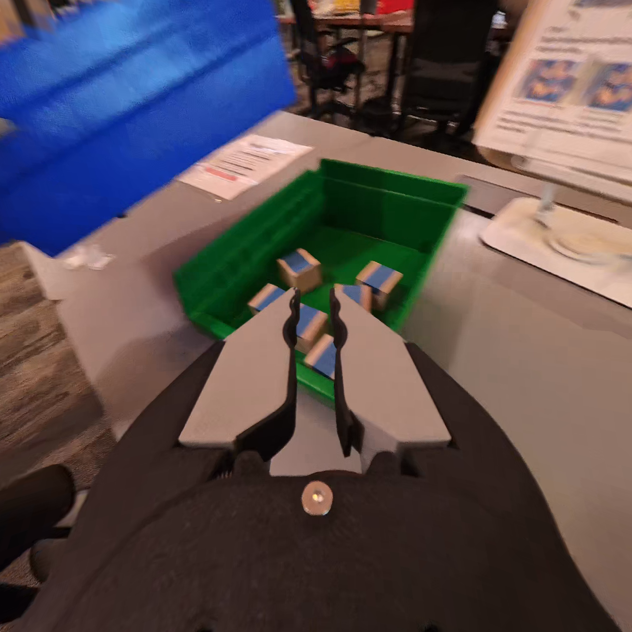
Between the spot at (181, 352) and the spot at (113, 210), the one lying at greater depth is the spot at (181, 352).
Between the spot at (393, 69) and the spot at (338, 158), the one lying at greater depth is the spot at (393, 69).
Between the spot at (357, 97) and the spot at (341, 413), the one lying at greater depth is the spot at (357, 97).
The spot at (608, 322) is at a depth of 307 mm.
